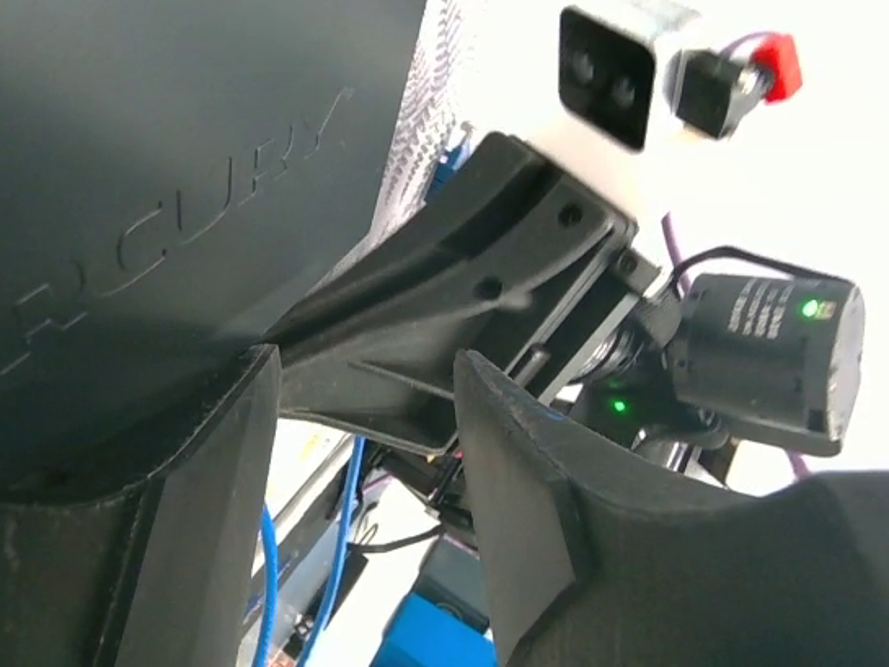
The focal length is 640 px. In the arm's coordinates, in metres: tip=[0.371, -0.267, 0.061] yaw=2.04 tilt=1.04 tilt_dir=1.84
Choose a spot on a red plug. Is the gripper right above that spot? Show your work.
Red plug: pixel (778, 54)
Where the gripper would land: (210, 271)
Offset right in the image ≈ 0.143 m
Offset up in the image ≈ 0.009 m
Image right, in the arm's axes = (cos(yaw), sin(yaw)) = (cos(2.04), sin(2.04)) = (-0.452, 0.892)
Image up, in the arm's axes = (-sin(yaw), cos(yaw)) = (-0.892, -0.452)
Move = offset right × image right + offset up × image up = 0.143 × (-0.452, 0.892) + 0.009 × (-0.892, -0.452) = (-0.073, 0.123) m
New position = tip + move = (0.371, -0.267) + (-0.073, 0.123) = (0.298, -0.144) m
Length of the move = √((-0.073)² + 0.123²) = 0.143 m
Lined up (within 0.02 m)? 0.143 ≥ 0.02, so no
